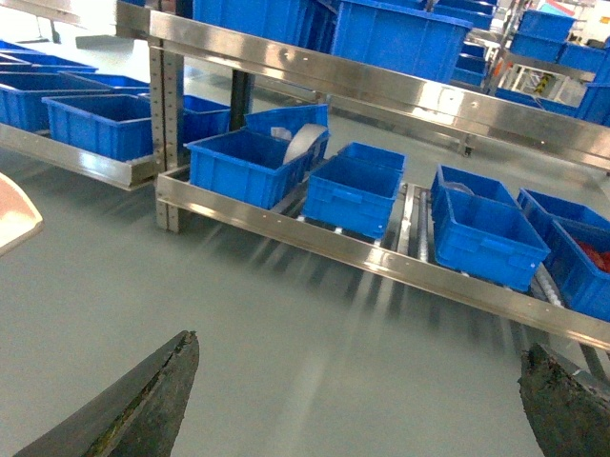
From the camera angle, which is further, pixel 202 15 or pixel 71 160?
pixel 71 160

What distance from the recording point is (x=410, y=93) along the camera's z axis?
102.0cm

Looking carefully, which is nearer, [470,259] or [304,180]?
[470,259]

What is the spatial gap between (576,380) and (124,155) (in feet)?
5.53

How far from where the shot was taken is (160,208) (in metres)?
1.68

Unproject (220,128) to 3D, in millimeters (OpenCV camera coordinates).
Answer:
(-489, -570, 2019)

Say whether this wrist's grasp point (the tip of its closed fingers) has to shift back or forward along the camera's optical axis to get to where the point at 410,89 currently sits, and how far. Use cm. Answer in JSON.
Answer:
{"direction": "forward", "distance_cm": 91.1}

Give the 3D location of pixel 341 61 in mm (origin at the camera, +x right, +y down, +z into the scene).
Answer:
(76, -474, 1037)

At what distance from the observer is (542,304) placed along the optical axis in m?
1.20

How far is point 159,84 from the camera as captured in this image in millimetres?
1391

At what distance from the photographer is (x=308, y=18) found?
1.13 metres

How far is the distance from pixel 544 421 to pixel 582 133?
109.6cm

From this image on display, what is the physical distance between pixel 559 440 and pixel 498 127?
1052mm

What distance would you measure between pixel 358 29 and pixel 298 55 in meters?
0.17

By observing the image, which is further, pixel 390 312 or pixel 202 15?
pixel 390 312

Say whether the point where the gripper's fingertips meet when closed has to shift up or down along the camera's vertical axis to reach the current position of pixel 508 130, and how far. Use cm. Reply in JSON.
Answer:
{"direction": "up", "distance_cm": 29.5}

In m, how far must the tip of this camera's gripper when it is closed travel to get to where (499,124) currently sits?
1.05

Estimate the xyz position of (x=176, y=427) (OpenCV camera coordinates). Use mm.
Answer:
(-31, 44, 87)

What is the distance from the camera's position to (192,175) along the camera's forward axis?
1423 mm

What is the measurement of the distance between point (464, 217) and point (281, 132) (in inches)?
36.29

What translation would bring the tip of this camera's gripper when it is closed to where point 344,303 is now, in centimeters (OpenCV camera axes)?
(11.9, 25.5, 148.4)

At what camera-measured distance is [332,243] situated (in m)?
1.34

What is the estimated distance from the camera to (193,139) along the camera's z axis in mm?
1789

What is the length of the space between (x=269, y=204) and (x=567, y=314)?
103.3 centimetres

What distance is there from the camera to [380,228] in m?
1.37
